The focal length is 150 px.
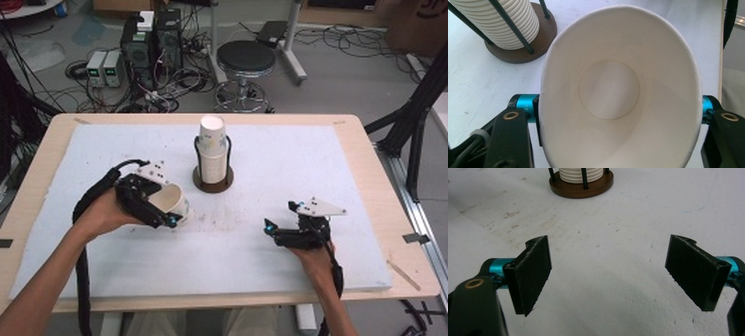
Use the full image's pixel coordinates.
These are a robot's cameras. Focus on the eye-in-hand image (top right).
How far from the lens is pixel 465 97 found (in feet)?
0.662

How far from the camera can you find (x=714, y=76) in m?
0.217

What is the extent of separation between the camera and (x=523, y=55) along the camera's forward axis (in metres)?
0.213

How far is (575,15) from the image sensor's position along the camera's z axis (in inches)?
9.93

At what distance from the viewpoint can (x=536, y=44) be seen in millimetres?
218

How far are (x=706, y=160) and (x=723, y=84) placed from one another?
337 millimetres

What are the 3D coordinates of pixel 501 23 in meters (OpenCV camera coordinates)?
(-0.107, -0.068, 0.170)

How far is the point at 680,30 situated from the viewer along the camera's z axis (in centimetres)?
24.4

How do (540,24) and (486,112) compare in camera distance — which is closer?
(486,112)

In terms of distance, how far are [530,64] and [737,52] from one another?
3.442 ft

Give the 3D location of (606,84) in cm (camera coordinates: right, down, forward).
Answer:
(0.9, 0.0, 13.4)

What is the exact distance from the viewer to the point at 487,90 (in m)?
0.205

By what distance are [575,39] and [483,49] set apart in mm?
215

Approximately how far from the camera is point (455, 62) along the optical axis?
220 millimetres

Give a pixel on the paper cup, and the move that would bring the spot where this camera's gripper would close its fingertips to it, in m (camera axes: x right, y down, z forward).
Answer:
(620, 101), offset (0.011, 0.008, 0.020)

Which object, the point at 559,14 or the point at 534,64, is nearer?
the point at 534,64
